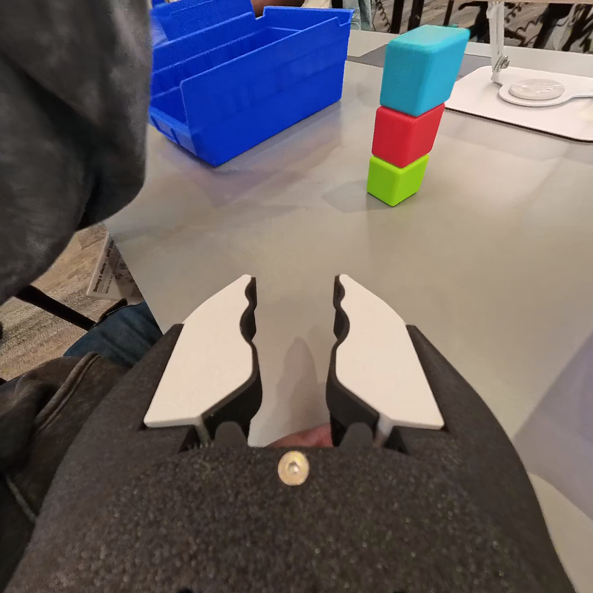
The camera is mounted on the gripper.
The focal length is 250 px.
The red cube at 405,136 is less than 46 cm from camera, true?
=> Yes
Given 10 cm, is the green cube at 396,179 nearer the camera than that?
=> No
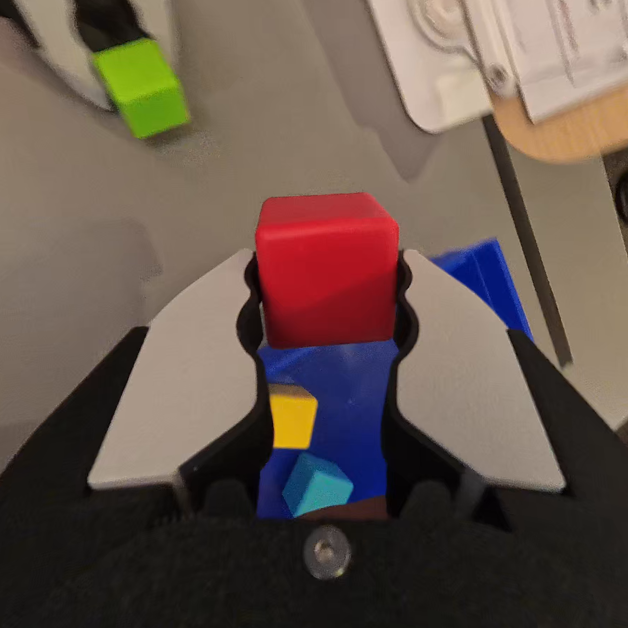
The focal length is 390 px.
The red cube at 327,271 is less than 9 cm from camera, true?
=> No
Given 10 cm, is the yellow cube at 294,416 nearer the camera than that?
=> No
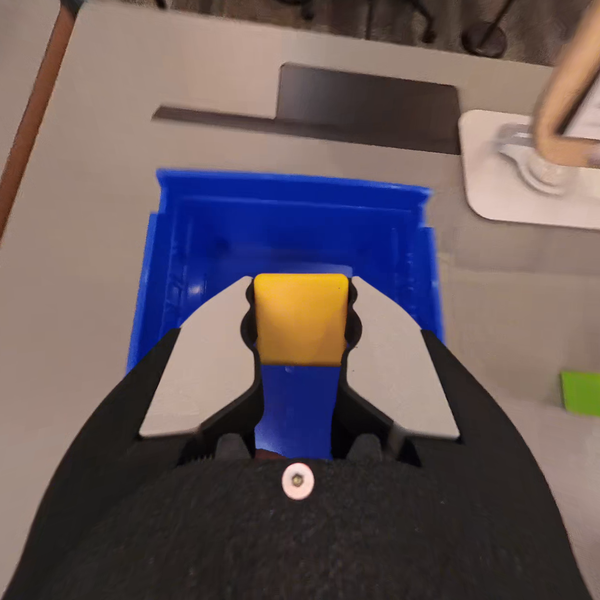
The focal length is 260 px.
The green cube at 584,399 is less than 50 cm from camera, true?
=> Yes
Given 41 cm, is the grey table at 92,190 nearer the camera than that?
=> Yes
